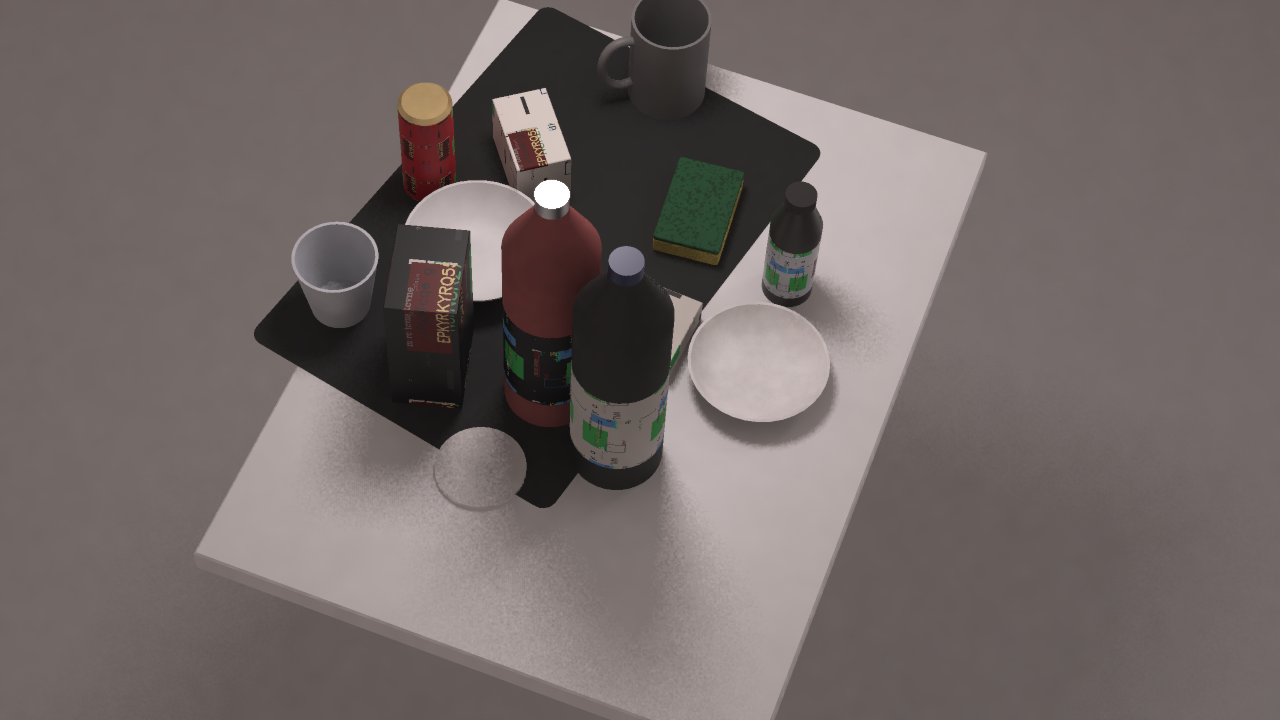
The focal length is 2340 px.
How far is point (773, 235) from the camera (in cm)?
221.9
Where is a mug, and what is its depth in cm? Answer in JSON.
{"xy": [664, 57], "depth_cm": 233.3}
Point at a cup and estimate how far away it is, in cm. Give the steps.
Location: (336, 272)
Edges: (334, 222), (334, 327)
Apparent span = 327 - 222 = 105 px
Physical span ≈ 10.1 cm
Distance = focal length · physical span / apparent span = 2340 · 10.1 / 105 = 225.1 cm
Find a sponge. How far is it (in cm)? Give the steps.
Location: (698, 211)
Edges: (665, 200), (731, 221)
Apparent span = √((731 - 665)² + (221 - 200)²) = 69 px
Physical span ≈ 6.9 cm
Distance = focal length · physical span / apparent span = 2340 · 6.9 / 69 = 234.0 cm
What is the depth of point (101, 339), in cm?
309.3
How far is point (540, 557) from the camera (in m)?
2.140
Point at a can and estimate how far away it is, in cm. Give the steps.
Location: (426, 139)
Edges: (400, 143), (453, 139)
Apparent span = √((453 - 400)² + (143 - 139)²) = 53 px
Physical span ≈ 5.1 cm
Distance = focal length · physical span / apparent span = 2340 · 5.1 / 53 = 225.2 cm
